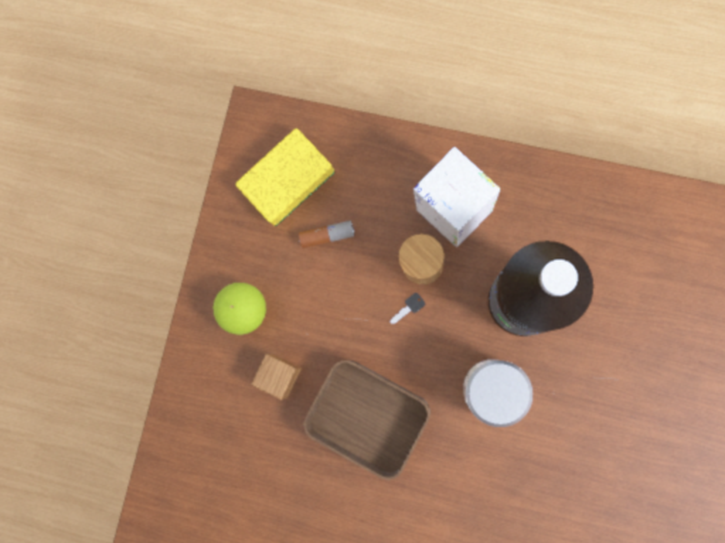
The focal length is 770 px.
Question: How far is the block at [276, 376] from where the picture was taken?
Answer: 37.6 inches

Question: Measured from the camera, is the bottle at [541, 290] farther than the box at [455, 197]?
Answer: no

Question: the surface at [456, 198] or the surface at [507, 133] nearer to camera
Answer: the surface at [456, 198]

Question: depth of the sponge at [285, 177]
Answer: 38.9 inches

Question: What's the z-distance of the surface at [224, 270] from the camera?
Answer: 40.2 inches

